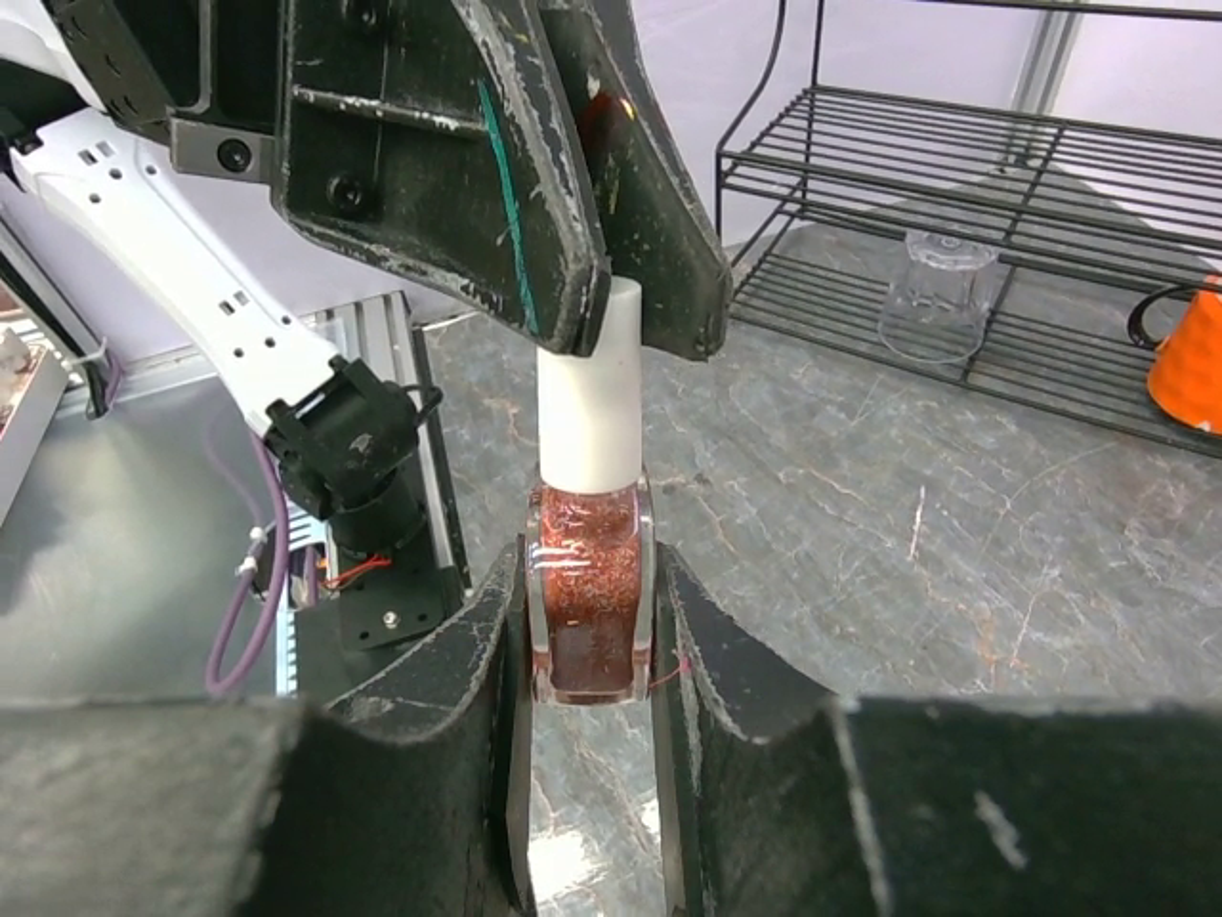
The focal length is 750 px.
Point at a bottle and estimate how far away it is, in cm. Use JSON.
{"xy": [592, 562], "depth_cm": 11.2}
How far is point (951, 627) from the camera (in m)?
0.46
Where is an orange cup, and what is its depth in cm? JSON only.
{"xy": [1186, 377], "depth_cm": 51.8}
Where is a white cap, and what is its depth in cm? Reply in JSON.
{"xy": [587, 392], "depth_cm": 10.6}
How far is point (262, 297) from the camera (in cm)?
44.1
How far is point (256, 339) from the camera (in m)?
0.43
